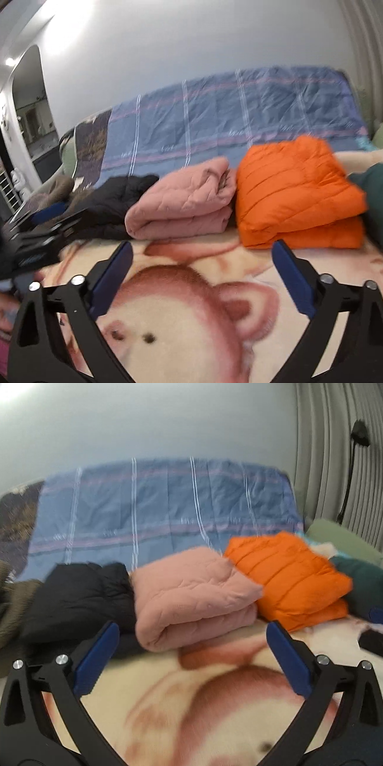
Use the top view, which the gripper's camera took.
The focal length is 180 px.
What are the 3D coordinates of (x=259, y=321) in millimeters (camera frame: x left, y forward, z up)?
(-78, 164, -156)

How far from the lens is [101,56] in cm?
103.2

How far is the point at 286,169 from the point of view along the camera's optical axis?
0.300 meters

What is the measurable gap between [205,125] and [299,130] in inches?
18.99

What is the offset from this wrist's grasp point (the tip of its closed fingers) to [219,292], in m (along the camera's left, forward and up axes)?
(-0.028, 0.089, -0.101)

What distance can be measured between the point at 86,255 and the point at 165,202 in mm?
238

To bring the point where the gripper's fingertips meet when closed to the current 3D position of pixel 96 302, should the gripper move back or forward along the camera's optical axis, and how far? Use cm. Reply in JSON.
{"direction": "back", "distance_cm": 6.3}

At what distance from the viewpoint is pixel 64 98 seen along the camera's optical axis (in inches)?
50.80

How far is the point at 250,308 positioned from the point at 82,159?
1442mm

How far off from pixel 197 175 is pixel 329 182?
255 millimetres

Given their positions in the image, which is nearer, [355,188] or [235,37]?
[355,188]

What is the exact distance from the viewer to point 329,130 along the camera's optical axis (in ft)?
2.185

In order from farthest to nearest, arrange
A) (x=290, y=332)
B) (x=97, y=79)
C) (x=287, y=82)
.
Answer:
(x=97, y=79) > (x=287, y=82) > (x=290, y=332)

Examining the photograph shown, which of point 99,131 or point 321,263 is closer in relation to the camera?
point 321,263

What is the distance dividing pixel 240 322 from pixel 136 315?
0.149 m

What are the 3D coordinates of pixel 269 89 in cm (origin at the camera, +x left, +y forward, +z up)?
(-40.2, 78.7, 54.2)

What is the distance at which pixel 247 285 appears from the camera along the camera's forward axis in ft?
0.701

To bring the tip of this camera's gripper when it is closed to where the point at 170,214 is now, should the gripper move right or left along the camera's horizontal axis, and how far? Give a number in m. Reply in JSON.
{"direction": "left", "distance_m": 0.049}

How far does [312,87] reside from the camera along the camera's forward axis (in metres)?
0.700

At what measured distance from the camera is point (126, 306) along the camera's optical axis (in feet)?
0.758

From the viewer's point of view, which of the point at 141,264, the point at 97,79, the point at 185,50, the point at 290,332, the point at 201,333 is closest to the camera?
the point at 290,332

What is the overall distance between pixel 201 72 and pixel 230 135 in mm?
506

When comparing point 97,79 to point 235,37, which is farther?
point 97,79

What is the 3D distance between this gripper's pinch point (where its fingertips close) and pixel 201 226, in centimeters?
21.0

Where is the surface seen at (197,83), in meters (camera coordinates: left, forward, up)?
(-0.022, 0.916, 0.616)

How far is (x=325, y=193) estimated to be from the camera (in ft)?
0.706

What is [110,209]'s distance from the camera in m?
0.389
